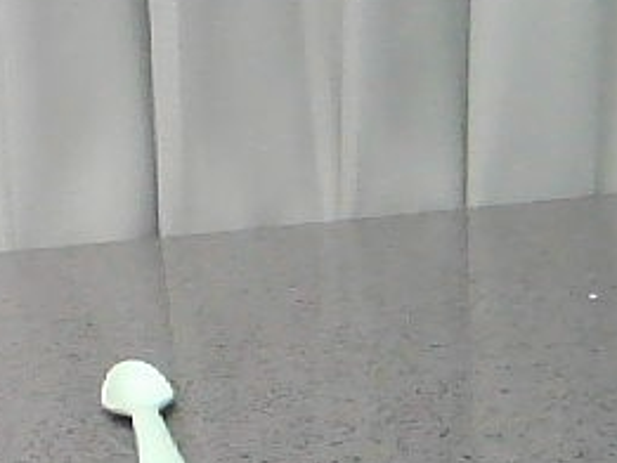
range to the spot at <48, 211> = 83.9 cm
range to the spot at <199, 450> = 48.3 cm
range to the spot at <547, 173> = 89.9 cm
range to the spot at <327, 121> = 87.4 cm
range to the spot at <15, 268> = 78.6 cm
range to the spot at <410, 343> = 60.3 cm
